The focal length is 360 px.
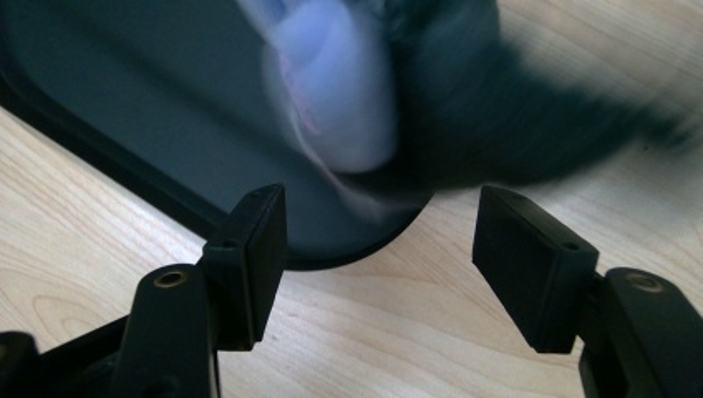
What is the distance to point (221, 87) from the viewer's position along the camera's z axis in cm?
20.3

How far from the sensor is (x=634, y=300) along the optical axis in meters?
0.063

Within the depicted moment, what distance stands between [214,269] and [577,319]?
7.6 cm

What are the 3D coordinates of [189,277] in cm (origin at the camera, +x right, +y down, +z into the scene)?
(-3.1, 1.5, 6.9)

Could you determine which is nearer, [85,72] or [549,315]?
[549,315]

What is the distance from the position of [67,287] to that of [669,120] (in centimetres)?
34.4

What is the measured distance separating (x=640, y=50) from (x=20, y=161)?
35.5 centimetres

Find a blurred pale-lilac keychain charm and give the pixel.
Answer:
[332,92]

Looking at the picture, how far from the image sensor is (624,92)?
192 mm

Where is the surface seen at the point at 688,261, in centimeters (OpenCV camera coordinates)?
(17.6, 3.2, 18.5)

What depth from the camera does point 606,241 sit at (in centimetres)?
18.8

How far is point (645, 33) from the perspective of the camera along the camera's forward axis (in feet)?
0.633

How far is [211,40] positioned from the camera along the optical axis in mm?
204

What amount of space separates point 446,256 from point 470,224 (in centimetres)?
2.1

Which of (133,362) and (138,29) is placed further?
(138,29)

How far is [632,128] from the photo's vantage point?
19.1 cm

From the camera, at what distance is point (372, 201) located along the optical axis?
0.641 feet

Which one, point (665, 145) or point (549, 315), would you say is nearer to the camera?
point (549, 315)
